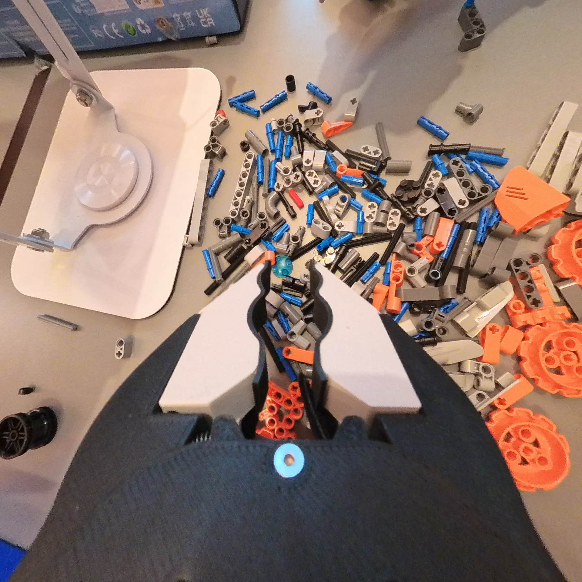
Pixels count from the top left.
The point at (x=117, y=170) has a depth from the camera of 8.2 inches.
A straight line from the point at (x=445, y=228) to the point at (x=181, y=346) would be 6.5 inches long.
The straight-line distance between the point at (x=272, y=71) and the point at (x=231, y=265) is 6.8 inches.
